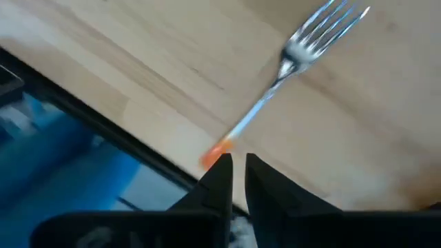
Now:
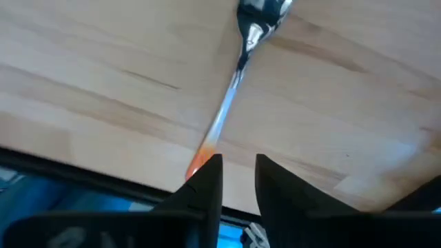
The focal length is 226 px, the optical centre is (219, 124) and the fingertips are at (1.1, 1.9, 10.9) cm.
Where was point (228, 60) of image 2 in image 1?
[264, 81]
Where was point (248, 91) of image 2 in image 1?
[272, 107]
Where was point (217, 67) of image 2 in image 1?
[254, 83]
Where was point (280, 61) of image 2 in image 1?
[301, 92]
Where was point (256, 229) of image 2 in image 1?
[240, 225]
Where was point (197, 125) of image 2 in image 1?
[225, 120]
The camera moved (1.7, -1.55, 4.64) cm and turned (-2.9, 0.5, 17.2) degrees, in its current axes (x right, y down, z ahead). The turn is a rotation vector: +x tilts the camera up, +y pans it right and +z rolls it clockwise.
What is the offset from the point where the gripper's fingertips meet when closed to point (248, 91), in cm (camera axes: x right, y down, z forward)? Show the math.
In image 1: (272, 107)
Lens distortion: small
Corrected for the turn = (272, 107) rotated by (2.9, -0.5, -17.2) degrees = (261, 81)
Disparity in x = 261 − 248 = 13 px
Pixels from centre = 261 − 219 = 42 px
Depth = (focal length × move right − pixels from centre × move ahead) ÷ disparity = (226 × 1.7 − 42 × 4.64) ÷ 13 = (384.2 − 194.88) ÷ 13 = 189.32 ÷ 13 = 14.6 cm
Right of the camera = (x − centre x) × depth ÷ focal length = (248 − 219) × 14.6 ÷ 226 = 1.9 cm
Down from the camera = (y − centre y) × depth ÷ focal length = (91 − 124) × 14.6 ÷ 226 = -2.1 cm
Offset = (right, down, depth) − fingertips = (1.9, -2.1, 14.6) − (1.1, 1.9, 10.9) = (0.8, -4.0, 3.7) cm
Between the fingers? no
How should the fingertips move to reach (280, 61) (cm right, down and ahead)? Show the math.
In image 1: (301, 92)
Lens distortion: small
Corrected for the turn = (301, 92) rotated by (2.9, -0.5, -17.2) degrees = (285, 58)
Disparity in x = 285 − 280 = 5 px, too small to triangulate
Estimated depth ≈ 13.0 cm
Right of the camera = (x − centre x) × depth ÷ focal length = (280 − 219) × 13.0 ÷ 226 = 3.5 cm
Down from the camera = (y − centre y) × depth ÷ focal length = (61 − 124) × 13.0 ÷ 226 = -3.6 cm
Offset = (right, down, depth) − fingertips = (3.5, -3.6, 13.0) − (1.1, 1.9, 10.9) = (2.4, -5.5, 2.1) cm
Between the fingers? no
